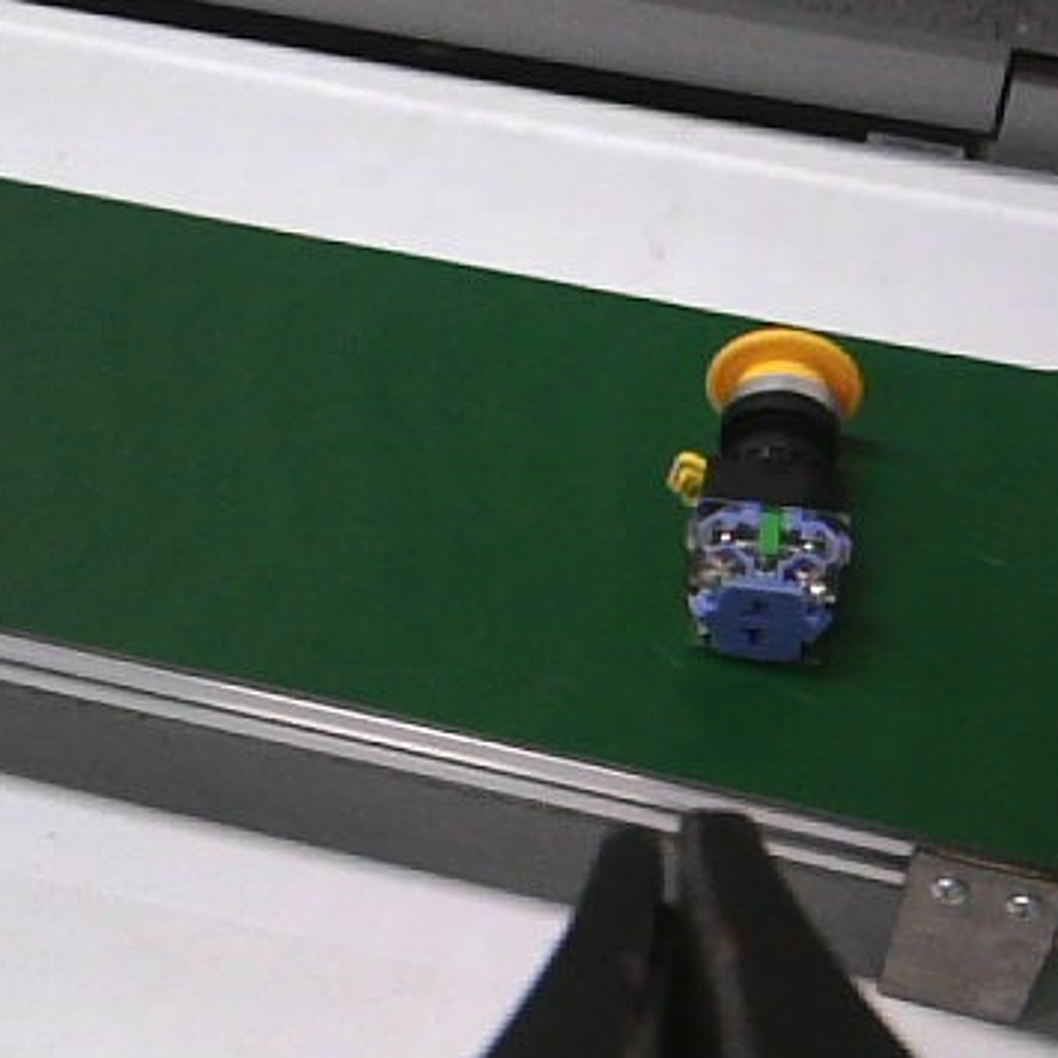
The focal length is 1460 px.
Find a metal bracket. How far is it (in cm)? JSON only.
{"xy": [976, 928], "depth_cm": 32.0}
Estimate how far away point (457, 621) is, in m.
0.337
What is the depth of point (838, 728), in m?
0.321
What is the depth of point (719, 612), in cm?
31.5
